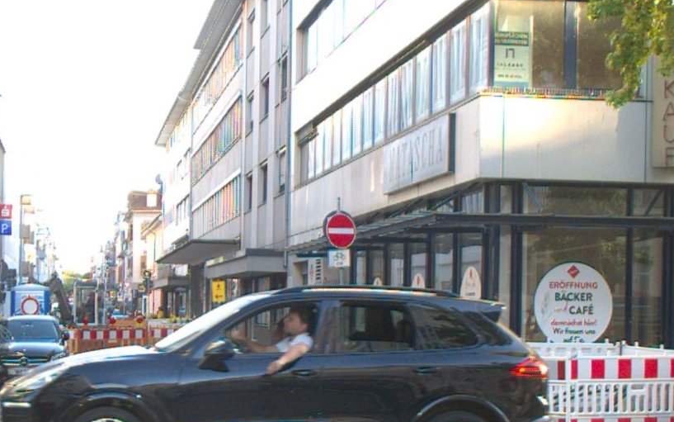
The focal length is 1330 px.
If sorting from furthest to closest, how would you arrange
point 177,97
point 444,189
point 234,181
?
point 177,97 → point 234,181 → point 444,189

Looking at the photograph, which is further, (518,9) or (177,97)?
(177,97)

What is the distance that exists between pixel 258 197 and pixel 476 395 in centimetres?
3887

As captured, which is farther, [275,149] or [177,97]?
[177,97]

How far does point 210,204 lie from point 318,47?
3086 centimetres

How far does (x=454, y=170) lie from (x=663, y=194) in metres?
3.62

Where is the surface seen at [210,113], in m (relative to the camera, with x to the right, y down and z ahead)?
(-6.54, -4.82, 69.07)

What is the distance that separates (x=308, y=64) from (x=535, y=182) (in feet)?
62.9

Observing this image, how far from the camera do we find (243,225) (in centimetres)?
5414

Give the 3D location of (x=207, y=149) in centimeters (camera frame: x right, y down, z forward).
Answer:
(-682, -309, 7022)

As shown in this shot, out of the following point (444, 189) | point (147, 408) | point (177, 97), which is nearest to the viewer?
point (147, 408)

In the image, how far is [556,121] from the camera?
2322 cm

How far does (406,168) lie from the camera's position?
90.4 feet

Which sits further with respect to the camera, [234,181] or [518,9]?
[234,181]

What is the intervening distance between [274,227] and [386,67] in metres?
16.2

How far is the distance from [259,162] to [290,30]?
824cm

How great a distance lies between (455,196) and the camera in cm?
2367

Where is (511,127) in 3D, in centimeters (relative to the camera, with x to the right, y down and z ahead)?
(291, -133, 2309)

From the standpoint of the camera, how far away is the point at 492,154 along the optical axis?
23.0 metres

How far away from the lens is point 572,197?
27146mm

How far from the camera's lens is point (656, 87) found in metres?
23.6

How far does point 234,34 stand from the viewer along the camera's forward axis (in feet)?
192

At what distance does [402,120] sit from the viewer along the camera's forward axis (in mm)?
29378
